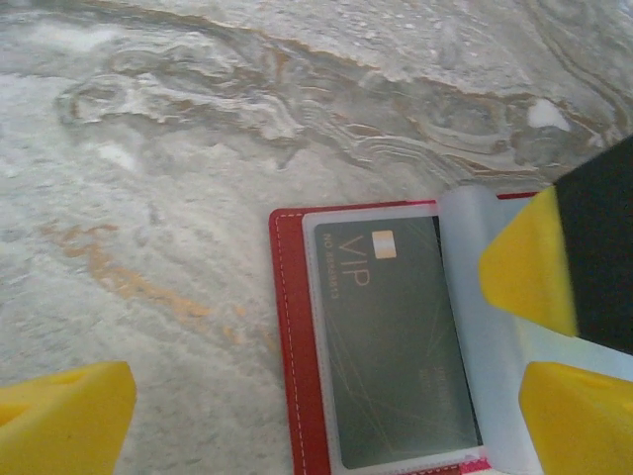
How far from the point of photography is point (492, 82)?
0.194 metres

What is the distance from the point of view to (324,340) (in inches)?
5.60

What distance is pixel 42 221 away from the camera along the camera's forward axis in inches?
5.87

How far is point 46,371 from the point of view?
134 mm

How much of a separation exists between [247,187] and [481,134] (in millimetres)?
113

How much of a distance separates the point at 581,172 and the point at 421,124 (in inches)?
4.05

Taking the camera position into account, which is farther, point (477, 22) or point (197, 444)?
point (477, 22)

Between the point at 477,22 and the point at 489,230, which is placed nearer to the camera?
the point at 489,230

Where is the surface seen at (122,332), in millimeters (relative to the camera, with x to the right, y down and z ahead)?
(-73, 35, 141)

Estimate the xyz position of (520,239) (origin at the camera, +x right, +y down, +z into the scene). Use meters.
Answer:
(0.052, 0.000, 0.101)

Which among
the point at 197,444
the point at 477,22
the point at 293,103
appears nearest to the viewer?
the point at 197,444

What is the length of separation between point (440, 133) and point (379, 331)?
0.098 meters

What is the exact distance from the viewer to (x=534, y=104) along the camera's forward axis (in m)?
0.193

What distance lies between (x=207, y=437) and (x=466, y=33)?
22.2 centimetres

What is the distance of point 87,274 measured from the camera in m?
0.145

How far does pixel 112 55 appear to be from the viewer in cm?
17.4

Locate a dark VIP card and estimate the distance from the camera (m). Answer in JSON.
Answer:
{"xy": [396, 347], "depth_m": 0.143}

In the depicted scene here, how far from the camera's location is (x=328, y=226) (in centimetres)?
15.2
